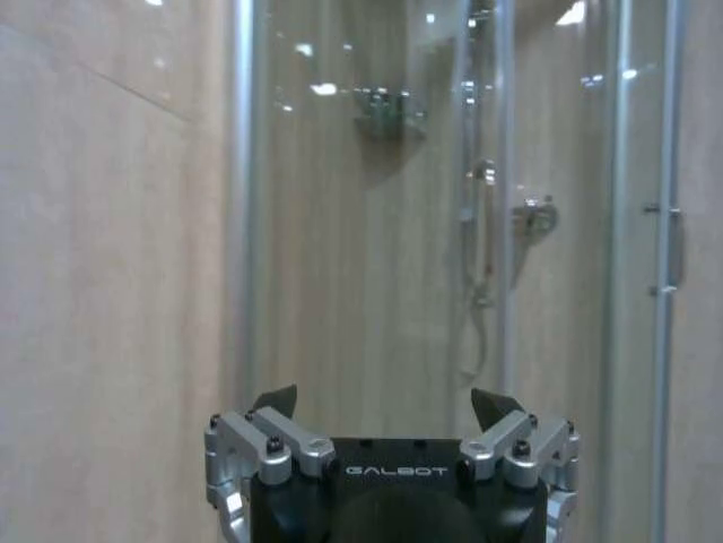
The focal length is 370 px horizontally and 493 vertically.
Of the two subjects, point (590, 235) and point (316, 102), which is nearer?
point (316, 102)

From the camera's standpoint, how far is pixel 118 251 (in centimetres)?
46.2

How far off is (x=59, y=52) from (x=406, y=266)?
1.544ft

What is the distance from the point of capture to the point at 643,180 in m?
0.83

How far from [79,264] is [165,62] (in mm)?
242

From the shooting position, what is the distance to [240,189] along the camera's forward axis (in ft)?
2.11

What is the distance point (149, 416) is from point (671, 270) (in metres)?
1.04

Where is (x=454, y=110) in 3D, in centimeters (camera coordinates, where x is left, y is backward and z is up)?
(-13.9, -58.4, 19.0)

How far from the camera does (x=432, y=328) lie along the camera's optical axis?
587 millimetres

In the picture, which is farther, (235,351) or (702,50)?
(702,50)

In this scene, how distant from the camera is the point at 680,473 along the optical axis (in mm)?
1127

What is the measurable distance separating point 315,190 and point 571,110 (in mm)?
1035

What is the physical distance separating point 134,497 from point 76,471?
88mm

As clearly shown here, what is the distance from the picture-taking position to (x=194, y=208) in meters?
0.57

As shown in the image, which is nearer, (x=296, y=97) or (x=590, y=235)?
(x=296, y=97)

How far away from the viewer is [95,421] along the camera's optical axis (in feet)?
1.44

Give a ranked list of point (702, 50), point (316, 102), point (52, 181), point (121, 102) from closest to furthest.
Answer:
point (52, 181) → point (121, 102) → point (316, 102) → point (702, 50)

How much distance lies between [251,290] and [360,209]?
0.22m

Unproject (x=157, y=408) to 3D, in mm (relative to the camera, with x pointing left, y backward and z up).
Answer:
(292, -515, -145)

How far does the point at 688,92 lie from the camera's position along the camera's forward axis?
111.3cm

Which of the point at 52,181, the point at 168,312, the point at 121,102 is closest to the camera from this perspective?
the point at 52,181

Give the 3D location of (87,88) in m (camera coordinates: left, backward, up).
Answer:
(0.324, -0.429, 0.158)

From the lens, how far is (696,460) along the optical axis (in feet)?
3.68
